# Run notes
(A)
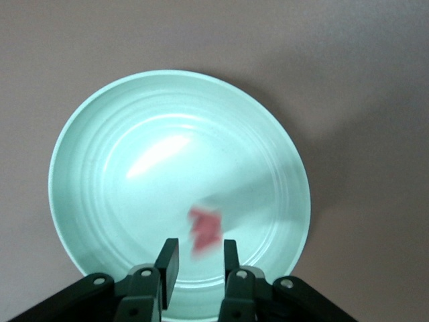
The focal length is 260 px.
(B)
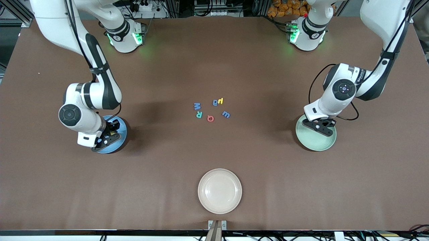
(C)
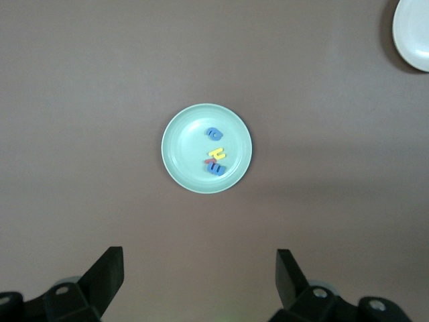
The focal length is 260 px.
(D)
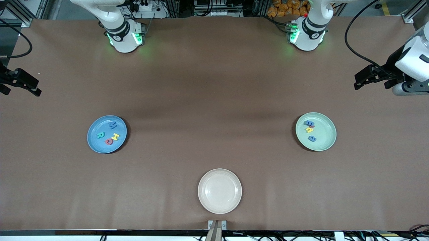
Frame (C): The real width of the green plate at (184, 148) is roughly 8.0 in.
